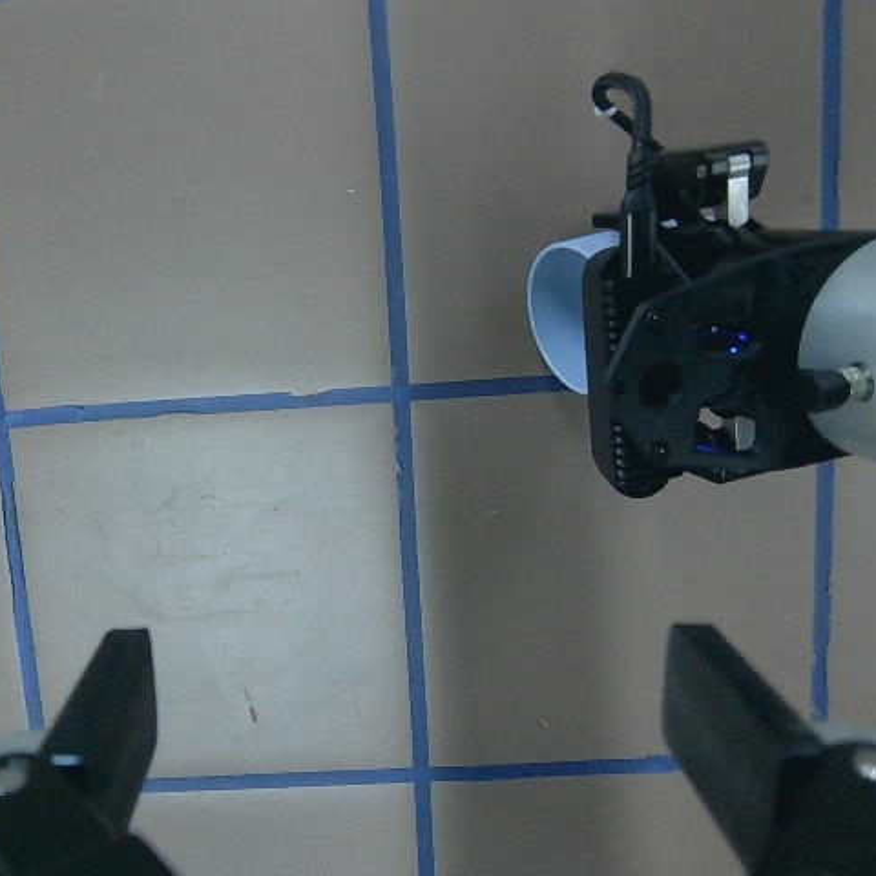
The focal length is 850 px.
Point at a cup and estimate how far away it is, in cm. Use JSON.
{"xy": [559, 303], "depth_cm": 44.3}
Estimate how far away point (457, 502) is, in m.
0.50
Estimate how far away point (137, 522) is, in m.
0.51
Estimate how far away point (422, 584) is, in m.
0.51
